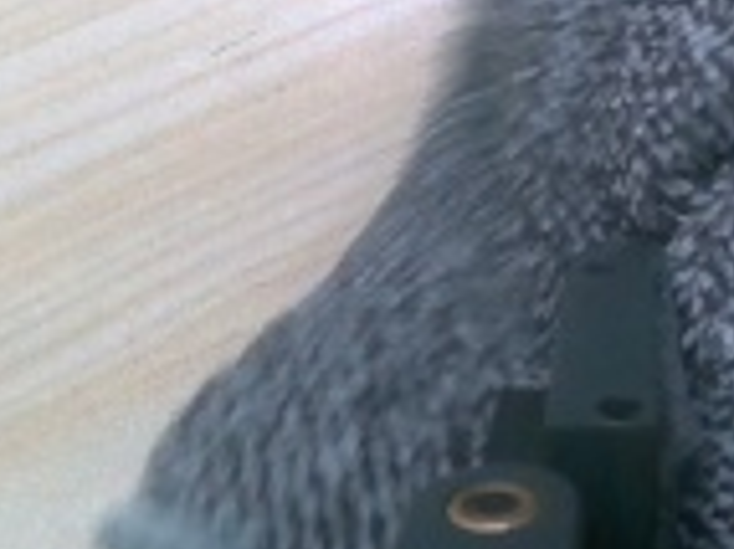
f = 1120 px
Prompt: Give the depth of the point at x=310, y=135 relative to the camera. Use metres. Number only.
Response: 0.153

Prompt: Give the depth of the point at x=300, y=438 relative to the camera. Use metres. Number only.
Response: 0.102

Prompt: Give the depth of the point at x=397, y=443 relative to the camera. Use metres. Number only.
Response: 0.097

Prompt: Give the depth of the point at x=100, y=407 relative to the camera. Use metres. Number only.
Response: 0.140

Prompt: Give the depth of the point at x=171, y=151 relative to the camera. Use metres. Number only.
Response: 0.156

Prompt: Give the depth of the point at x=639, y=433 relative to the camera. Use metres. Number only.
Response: 0.069

